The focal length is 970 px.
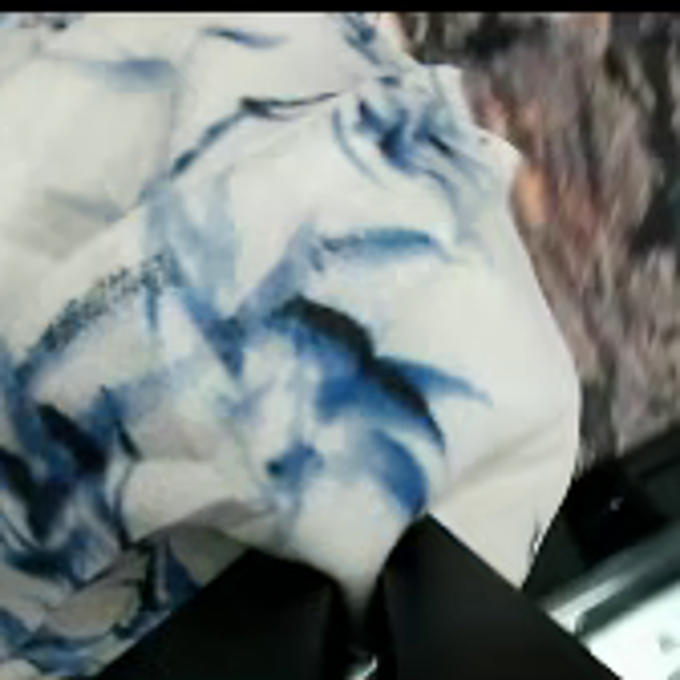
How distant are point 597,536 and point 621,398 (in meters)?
0.061

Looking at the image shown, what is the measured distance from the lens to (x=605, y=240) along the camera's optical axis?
16.45 inches

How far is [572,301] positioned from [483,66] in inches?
4.11

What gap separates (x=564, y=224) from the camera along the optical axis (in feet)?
1.355

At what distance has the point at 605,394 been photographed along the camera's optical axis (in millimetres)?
419

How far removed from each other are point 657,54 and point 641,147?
0.136 ft

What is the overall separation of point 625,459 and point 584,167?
12.7 cm

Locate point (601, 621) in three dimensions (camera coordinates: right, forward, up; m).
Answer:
(0.113, 0.418, -0.122)

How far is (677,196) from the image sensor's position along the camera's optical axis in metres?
0.428

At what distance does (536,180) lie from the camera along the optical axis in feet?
1.338

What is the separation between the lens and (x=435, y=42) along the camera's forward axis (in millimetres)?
395

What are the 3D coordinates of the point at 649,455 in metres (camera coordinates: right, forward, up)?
(0.136, 0.425, -0.051)

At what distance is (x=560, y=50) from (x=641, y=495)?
19.4cm

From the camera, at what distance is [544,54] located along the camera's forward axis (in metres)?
0.409

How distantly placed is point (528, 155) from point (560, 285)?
0.183 feet

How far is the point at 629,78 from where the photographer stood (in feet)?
1.382

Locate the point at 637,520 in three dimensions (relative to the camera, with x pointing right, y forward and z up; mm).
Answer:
(130, 424, -79)

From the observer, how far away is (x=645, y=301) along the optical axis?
1.391 ft
